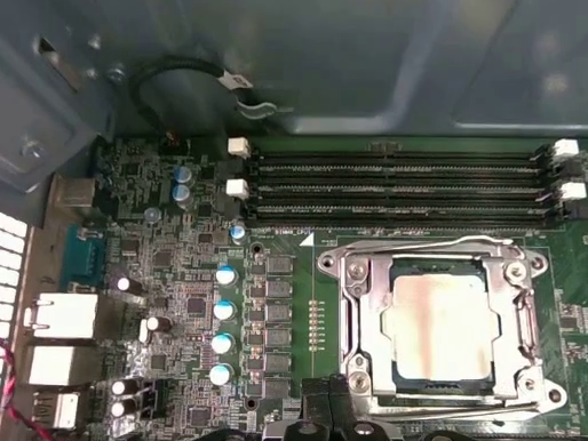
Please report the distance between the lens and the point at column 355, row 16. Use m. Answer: 0.149m
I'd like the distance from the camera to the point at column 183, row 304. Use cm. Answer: 20.1cm
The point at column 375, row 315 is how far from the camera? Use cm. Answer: 19.1cm
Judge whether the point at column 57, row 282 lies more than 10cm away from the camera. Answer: yep
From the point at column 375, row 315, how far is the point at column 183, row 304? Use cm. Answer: 8.4cm
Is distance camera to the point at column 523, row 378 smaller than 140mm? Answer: nope
